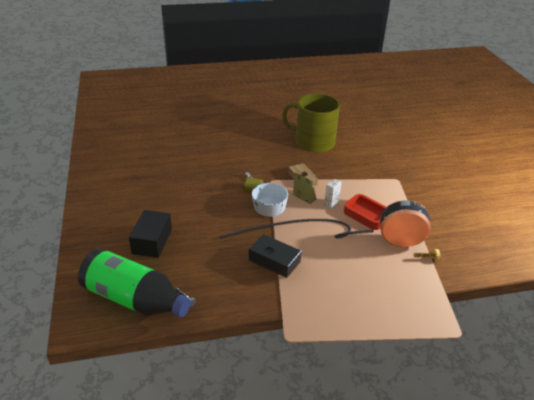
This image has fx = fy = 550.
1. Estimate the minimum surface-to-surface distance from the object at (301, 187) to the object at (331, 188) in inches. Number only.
0.9
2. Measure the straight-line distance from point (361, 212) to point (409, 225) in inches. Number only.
4.9
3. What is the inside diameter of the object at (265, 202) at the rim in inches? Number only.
2.6
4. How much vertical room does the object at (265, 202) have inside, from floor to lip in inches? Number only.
1.2
